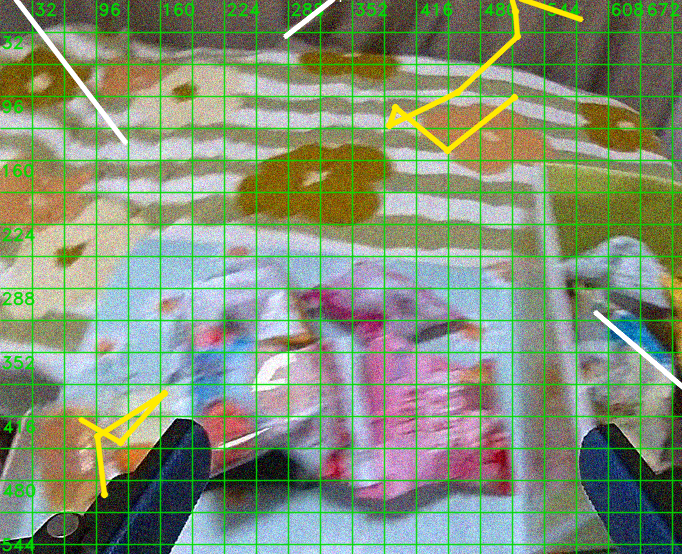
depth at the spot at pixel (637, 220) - 41.1cm
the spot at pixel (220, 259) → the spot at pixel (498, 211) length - 54.2cm
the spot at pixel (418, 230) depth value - 78.7cm
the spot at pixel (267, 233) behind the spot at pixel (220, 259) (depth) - 27.3cm
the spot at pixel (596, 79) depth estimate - 131.9cm
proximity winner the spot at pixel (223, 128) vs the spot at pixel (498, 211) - the spot at pixel (498, 211)
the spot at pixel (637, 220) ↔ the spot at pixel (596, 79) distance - 120.8cm
